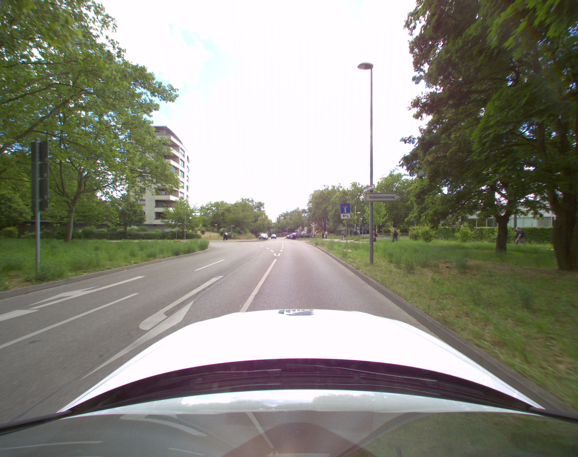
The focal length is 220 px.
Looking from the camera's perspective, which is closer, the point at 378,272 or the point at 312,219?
the point at 378,272

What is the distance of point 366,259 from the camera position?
9379 mm

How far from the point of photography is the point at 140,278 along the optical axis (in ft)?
23.2

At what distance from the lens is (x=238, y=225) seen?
4502cm

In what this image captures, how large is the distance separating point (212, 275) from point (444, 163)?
7814 mm

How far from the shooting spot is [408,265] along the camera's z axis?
23.7 ft

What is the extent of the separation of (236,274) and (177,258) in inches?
247

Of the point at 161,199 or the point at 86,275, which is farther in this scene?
the point at 161,199

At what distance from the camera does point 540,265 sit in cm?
714

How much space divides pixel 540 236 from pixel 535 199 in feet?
42.4

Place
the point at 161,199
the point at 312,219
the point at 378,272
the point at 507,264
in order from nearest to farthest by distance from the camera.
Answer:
the point at 378,272
the point at 507,264
the point at 161,199
the point at 312,219

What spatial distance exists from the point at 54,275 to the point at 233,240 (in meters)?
32.8

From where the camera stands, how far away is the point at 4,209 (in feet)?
92.1

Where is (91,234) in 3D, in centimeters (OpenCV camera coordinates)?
(-2905, 100, 3117)

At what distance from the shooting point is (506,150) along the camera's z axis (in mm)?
4753

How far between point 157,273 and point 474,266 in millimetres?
11320

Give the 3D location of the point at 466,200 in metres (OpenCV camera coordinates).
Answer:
(6.93, -1.06, 8.64)

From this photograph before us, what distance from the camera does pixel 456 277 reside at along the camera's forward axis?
19.5ft

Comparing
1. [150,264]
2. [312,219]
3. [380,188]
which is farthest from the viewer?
[312,219]

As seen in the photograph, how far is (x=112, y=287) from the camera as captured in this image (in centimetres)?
584

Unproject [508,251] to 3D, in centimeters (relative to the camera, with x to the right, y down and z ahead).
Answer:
(1148, 129, 1151)

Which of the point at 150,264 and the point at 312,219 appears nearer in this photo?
the point at 150,264

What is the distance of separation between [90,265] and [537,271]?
14.7 m
